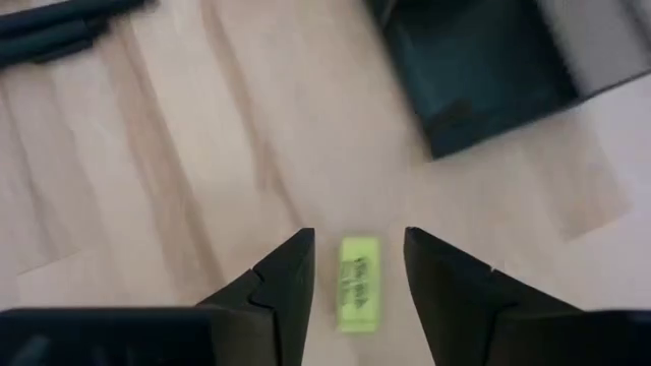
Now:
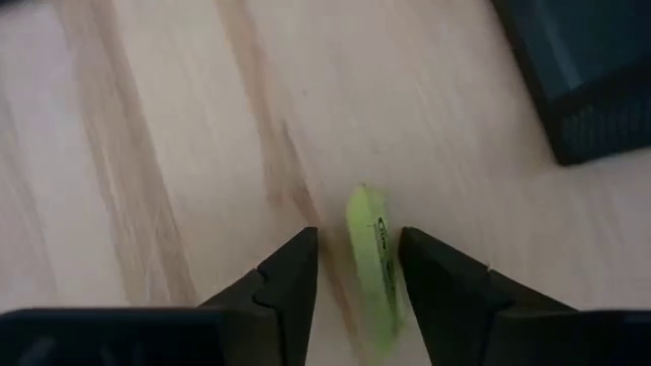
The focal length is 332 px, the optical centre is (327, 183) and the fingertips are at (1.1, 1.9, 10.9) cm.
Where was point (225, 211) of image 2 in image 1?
[230, 197]
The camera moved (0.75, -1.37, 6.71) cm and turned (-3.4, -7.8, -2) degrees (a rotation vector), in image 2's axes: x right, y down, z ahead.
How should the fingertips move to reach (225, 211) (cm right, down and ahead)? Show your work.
In image 1: (230, 197)
Lens distortion: small
Without the rotation = (230, 197) rotated by (3.4, 7.8, 2) degrees = (277, 175)
Disparity in x = 277 - 225 = 52 px
Pixels from centre = 277 - 327 = -50 px
Depth = (focal length * move right - pixels from centre * move ahead) / disparity = (332 * 0.75 - (-50) * 6.71) / 52 = (249 - (-335.5)) / 52 = 584.5 / 52 = 11.2 cm
Right of the camera = (x - centre x) * depth / focal length = (225 - 327) * 11.2 / 332 = -3.4 cm
Down from the camera = (y - centre y) * depth / focal length = (211 - 183) * 11.2 / 332 = 0.9 cm
From the fingertips = (right, down, depth) - fingertips = (-3.4, 0.9, 11.2) - (1.1, 1.9, 10.9) = (-4.5, -1.0, 0.3) cm
If I closed now, would that point be between the fingertips? maybe
